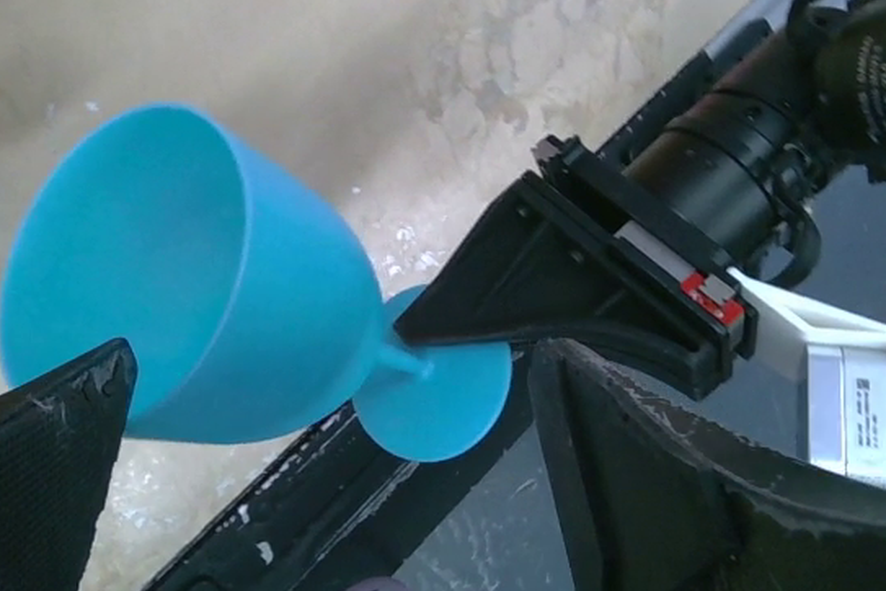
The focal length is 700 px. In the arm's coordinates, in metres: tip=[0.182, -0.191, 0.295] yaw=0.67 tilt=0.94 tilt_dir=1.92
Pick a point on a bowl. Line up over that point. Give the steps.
Bowl: at (204, 278)
Where the gripper would land: (302, 339)
Offset right in the picture ≈ -0.019 m
Offset up in the picture ≈ 0.015 m
Picture right, in the arm's axes = (cos(yaw), sin(yaw)) = (cos(0.67), sin(0.67)) = (0.784, 0.621)
Picture up, in the arm's axes = (-sin(yaw), cos(yaw)) = (-0.621, 0.784)
Move = offset right × picture right + offset up × picture up = -0.019 × (0.784, 0.621) + 0.015 × (-0.621, 0.784) = (-0.024, 0.000) m
Target = tip + move = (0.182, -0.191) + (-0.024, 0.000) = (0.158, -0.191) m
Distance to move = √((-0.024)² + 0.000²) = 0.024 m
Lined up before the move (within 0.02 m)? 0.024 ≥ 0.02, so no
